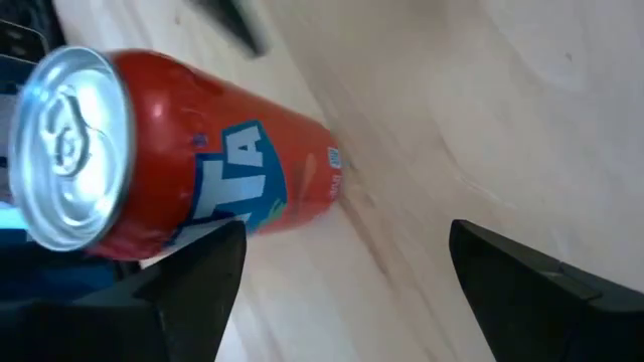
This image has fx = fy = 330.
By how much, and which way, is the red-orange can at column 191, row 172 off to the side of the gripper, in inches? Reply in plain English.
To be in line with the red-orange can at column 191, row 172, the fingertips should slide 1.7 inches left.
